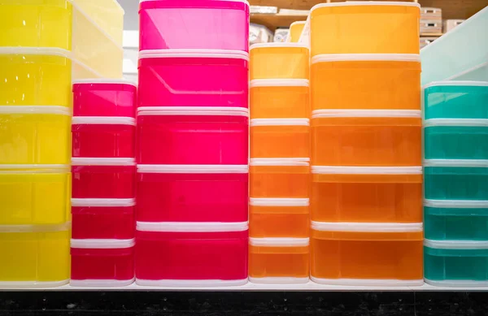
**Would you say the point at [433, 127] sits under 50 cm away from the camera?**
No.

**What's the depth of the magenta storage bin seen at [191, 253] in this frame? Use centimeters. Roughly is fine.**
128 cm.

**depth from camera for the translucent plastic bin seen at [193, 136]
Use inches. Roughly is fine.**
51 in.

